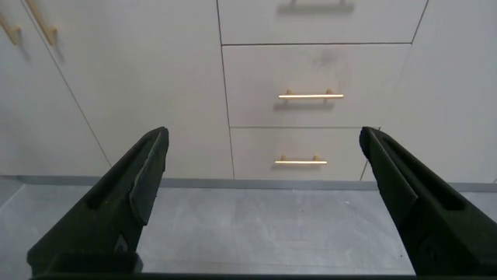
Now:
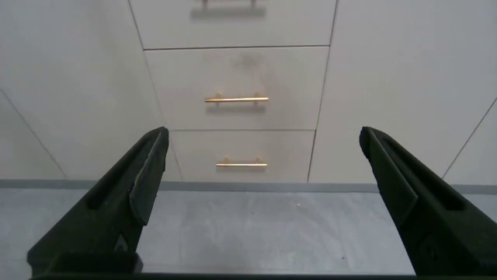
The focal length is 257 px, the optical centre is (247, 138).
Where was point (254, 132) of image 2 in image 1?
[315, 130]
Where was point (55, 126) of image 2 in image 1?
[112, 119]
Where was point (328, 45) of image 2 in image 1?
[410, 43]
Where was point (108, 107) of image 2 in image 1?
[172, 101]
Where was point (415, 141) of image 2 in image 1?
[472, 143]
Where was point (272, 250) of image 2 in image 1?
[329, 247]
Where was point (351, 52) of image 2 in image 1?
[431, 52]
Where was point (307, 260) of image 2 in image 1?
[366, 257]
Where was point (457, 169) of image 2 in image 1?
out of view
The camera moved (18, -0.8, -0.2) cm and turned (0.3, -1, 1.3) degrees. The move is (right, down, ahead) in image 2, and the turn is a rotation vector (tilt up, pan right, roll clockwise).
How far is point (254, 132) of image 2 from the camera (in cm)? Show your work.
Match in image 1: (315, 130)
Lens distortion: small
Without the rotation = (315, 130) rotated by (-0.3, 1, -1.3) degrees = (320, 130)
Parallax in x = 320 - 254 = 66 px
Pixels from centre = 320 - 247 = 73 px
Depth = (focal length * move right - pixels from centre * move ahead) / parallax = (257 * 18 - 73 * (-0.2)) / 66 = (4626 - (-14.6)) / 66 = 4640.6 / 66 = 70.3 cm
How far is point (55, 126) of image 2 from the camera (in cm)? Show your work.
Match in image 1: (112, 119)
Lens distortion: small
Without the rotation = (112, 119) rotated by (-0.3, 1, -1.3) degrees = (117, 124)
Parallax in x = 117 - 55 = 62 px
Pixels from centre = 117 - 247 = -130 px
Depth = (focal length * move right - pixels from centre * move ahead) / parallax = (257 * 18 - (-130) * (-0.2)) / 62 = (4626 - 26) / 62 = 4600 / 62 = 74.2 cm
